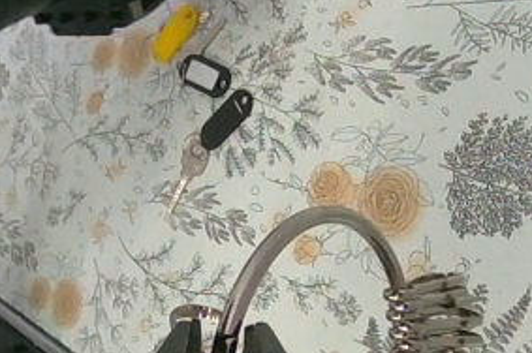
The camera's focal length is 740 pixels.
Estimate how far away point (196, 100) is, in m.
0.508
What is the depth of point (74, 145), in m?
0.601
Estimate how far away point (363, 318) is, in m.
0.395
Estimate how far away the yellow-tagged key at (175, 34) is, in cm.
53.2
